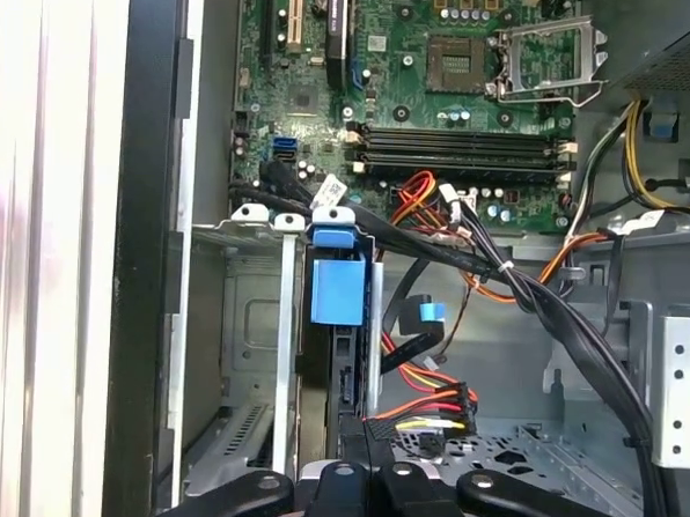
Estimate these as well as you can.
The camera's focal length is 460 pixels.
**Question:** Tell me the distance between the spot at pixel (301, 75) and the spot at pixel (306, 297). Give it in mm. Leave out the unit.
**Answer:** 205

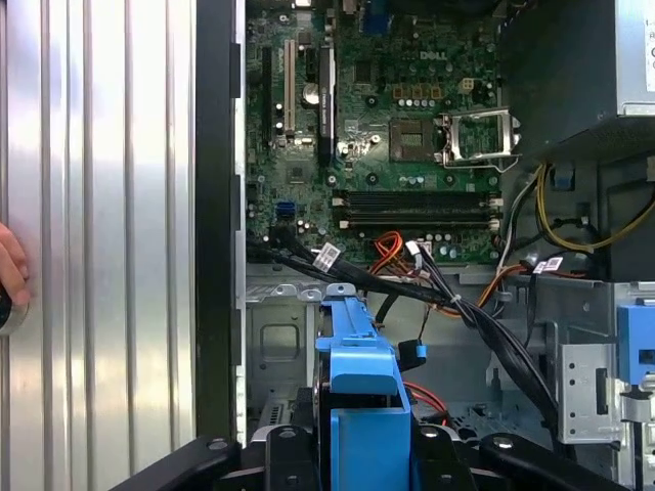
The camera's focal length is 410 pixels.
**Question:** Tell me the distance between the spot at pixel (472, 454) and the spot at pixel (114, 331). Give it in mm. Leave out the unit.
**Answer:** 373

